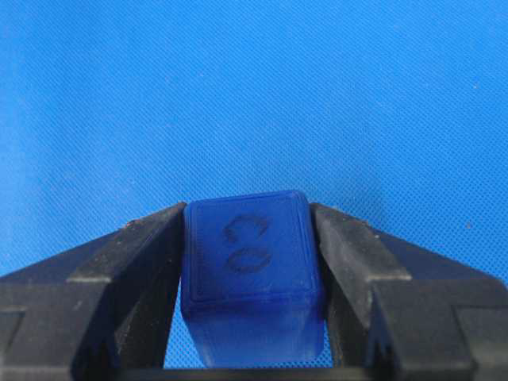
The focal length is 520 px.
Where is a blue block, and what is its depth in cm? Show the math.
Location: (252, 293)
Edges: (182, 288), (319, 273)
Size in pixels = √((319 − 182)² + (288 − 273)²) = 138 px
Actual size ≈ 3.4 cm
Distance = focal length × actual size / size in pixels = 520 × 3.4 / 138 = 12.8 cm
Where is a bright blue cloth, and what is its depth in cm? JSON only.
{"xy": [141, 106], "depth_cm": 21.9}
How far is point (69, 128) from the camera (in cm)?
21.8
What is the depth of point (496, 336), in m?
0.079
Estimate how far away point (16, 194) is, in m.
0.210
